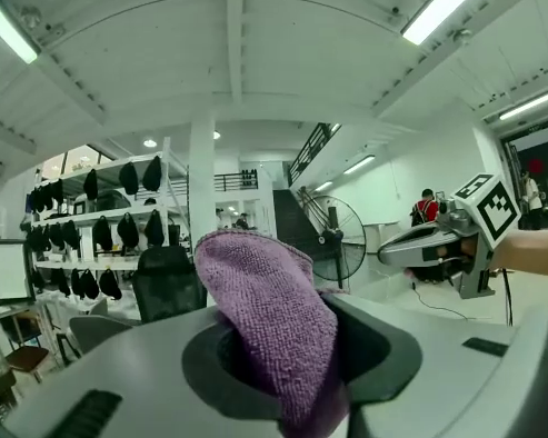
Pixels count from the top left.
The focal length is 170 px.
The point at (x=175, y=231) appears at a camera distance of 4.2 ft.
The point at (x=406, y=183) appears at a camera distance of 9.2 ft.
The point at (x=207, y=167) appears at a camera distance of 5.9 ft.
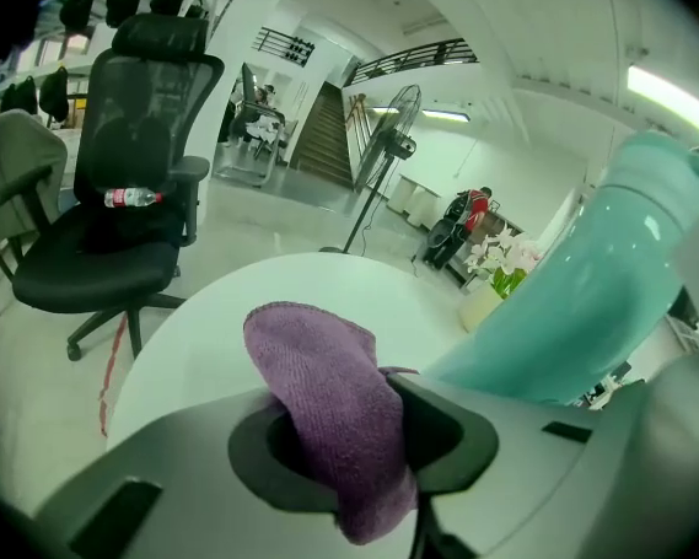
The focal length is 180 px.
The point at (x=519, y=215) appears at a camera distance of 7.0 ft.
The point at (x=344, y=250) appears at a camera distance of 5.4 ft.
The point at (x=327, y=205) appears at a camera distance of 6.2 ft.
